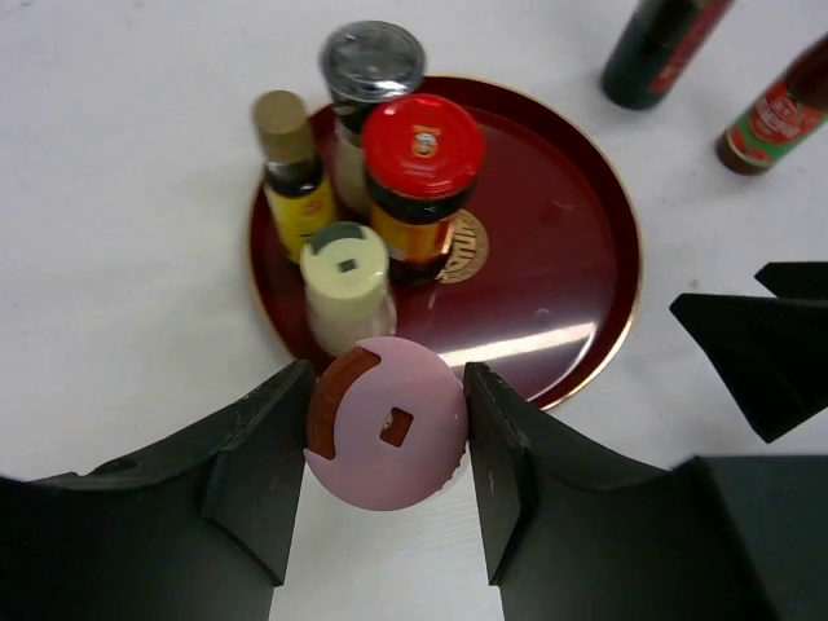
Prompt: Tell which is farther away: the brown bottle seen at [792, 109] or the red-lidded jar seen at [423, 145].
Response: The brown bottle

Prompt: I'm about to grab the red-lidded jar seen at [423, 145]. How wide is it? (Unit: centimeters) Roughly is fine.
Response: 6 centimeters

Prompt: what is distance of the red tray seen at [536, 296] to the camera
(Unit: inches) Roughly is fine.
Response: 15 inches

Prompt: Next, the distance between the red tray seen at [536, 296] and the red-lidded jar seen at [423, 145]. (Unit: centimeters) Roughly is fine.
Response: 17 centimeters

